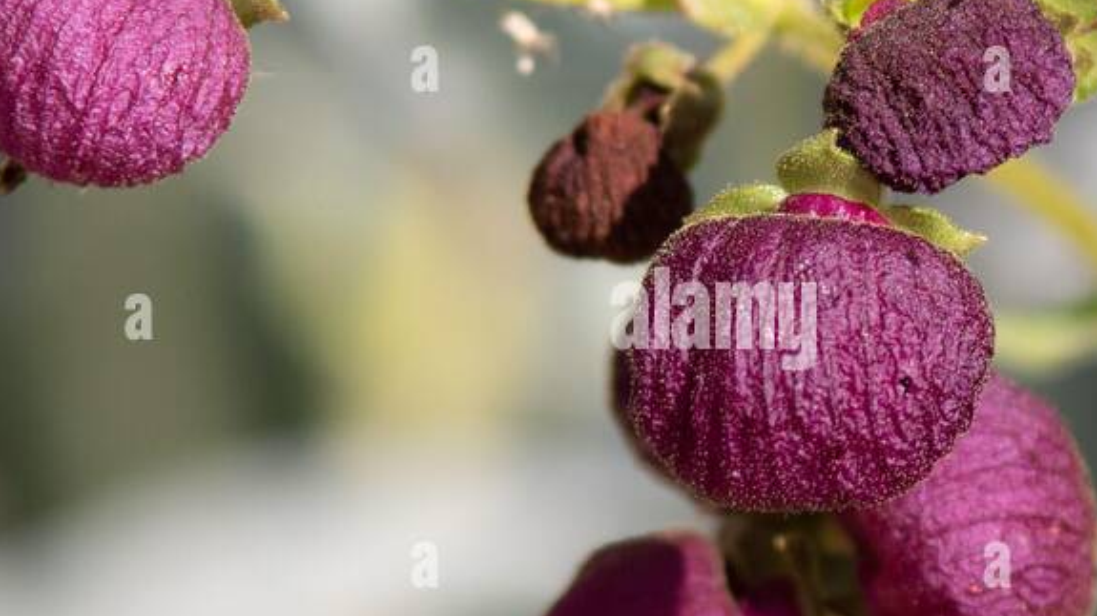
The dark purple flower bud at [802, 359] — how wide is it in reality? Around 1.1 cm
